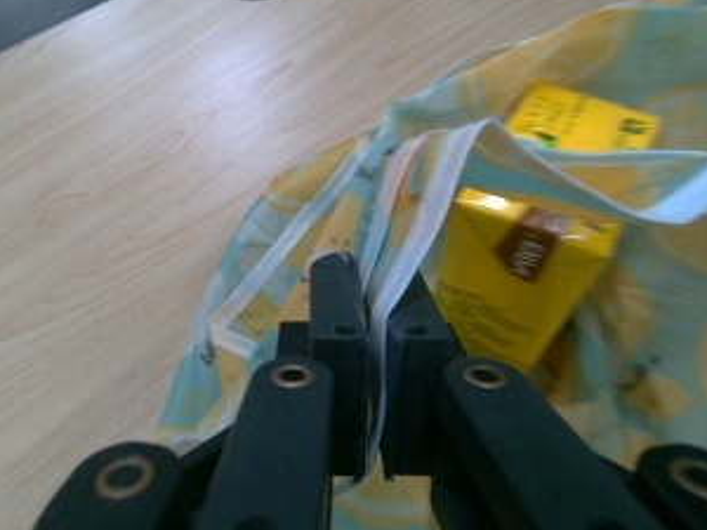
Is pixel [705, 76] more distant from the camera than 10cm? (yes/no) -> yes
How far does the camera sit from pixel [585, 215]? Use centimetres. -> Pixel [585, 215] sits about 12.8cm away.
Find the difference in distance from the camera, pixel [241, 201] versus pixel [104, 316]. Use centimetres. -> Pixel [241, 201] is 4.6cm farther back.
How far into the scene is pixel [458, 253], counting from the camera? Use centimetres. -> About 15.6cm.
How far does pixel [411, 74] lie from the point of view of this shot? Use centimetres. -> 35.6cm or so.
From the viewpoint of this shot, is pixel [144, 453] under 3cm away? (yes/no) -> no
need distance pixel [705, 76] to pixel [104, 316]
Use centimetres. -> Best guess: 25.4cm.
